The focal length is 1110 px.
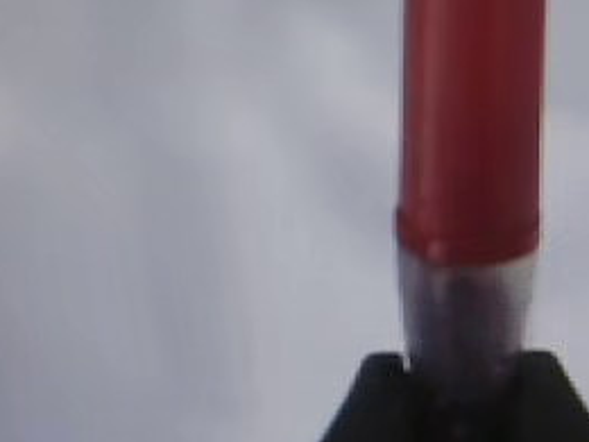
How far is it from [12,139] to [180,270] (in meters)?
0.043

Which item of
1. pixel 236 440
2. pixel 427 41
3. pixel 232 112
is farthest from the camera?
pixel 236 440

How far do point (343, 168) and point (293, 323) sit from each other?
0.111ft

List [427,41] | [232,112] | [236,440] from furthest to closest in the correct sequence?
[236,440] → [232,112] → [427,41]

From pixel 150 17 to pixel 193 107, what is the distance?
0.061 ft

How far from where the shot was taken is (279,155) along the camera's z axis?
0.690ft

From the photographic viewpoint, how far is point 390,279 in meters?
0.209

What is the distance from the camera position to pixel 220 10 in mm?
206

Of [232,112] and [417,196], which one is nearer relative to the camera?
[417,196]

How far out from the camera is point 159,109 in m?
0.218

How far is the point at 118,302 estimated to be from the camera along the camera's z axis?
23.4cm

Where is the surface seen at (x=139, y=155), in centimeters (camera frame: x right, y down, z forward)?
(-3.0, -1.3, 22.2)

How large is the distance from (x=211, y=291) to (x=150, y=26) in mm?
53

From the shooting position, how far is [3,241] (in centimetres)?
24.1

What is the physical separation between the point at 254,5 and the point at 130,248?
2.24 inches

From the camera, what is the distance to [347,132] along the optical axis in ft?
0.667

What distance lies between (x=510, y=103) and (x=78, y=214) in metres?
0.152

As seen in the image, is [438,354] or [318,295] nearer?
[438,354]

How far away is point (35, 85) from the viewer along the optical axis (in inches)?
8.93

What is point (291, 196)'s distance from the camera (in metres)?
0.212

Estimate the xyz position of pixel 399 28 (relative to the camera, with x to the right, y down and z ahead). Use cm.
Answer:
(1.8, -3.4, 19.4)

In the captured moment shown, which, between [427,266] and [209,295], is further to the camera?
[209,295]

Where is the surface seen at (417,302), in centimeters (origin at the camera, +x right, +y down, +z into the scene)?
(1.1, 0.7, 10.1)
